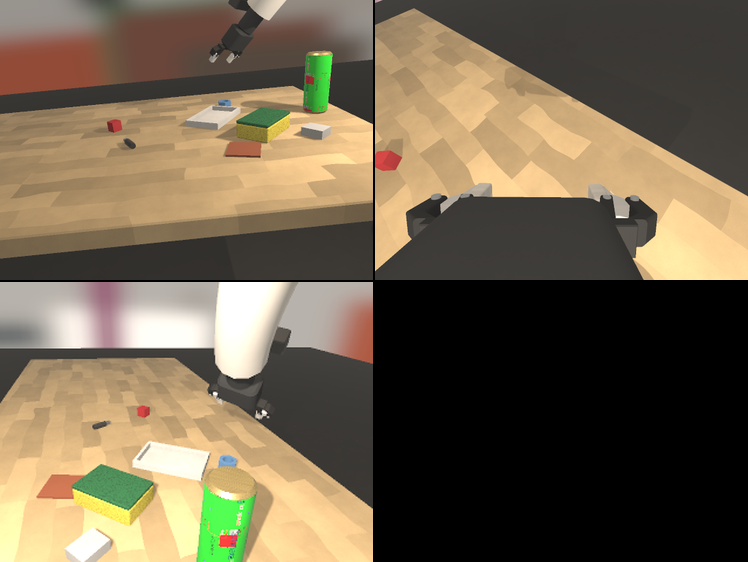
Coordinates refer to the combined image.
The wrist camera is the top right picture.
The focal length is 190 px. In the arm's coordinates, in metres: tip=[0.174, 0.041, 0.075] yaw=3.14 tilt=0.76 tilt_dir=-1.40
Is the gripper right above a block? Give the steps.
Block: pixel (386, 160)
Spot straight below the gripper: (560, 222)
Gap right in the image ≈ -0.268 m
Gap up in the image ≈ 0.095 m
Image right, in the arm's axes = (cos(yaw), sin(yaw)) = (cos(3.14), sin(3.14)) = (-1.000, 0.002)
Image up, in the arm's axes = (-sin(yaw), cos(yaw)) = (-0.002, -1.000)
Move = gap right × image right + gap up × image up = -0.268 × (-1.000, 0.002) + 0.095 × (-0.002, -1.000) = (0.268, -0.096) m
Target = tip + move = (0.174, 0.041) + (0.268, -0.096) = (0.442, -0.055) m
Length of the move = √(0.268² + (-0.096)²) = 0.285 m
Lined up (within 0.02 m)? 0.285 ≥ 0.02, so no
